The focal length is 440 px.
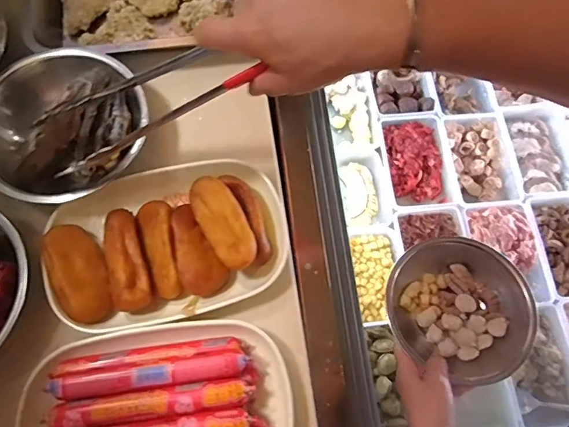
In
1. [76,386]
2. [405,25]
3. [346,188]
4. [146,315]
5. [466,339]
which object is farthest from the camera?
[346,188]

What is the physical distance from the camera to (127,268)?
0.378m

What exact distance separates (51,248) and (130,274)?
7.2 cm

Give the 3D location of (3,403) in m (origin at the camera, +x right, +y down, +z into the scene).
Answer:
(-0.245, 0.165, 0.382)

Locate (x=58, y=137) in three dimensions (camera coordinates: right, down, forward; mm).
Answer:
(-218, -73, 425)

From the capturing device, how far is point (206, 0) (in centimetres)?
48.8

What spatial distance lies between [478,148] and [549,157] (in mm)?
140

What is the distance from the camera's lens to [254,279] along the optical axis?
1.339 feet

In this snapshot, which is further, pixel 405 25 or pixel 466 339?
pixel 466 339

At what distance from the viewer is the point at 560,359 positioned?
0.700 meters

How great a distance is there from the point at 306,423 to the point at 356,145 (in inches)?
21.35

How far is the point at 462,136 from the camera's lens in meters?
0.807

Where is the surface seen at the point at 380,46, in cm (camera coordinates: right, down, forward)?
(5.3, -9.1, 24.0)

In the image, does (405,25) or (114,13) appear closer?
(405,25)

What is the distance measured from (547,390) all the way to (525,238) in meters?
0.241

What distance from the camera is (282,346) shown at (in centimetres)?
39.5

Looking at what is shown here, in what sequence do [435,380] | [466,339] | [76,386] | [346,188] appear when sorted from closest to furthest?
[76,386], [435,380], [466,339], [346,188]

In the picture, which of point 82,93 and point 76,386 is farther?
point 82,93

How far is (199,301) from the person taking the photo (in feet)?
1.282

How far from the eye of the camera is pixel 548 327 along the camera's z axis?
71.7 centimetres

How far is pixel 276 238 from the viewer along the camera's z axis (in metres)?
0.413

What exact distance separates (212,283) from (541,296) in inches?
23.25

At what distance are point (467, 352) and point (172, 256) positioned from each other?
0.340 m
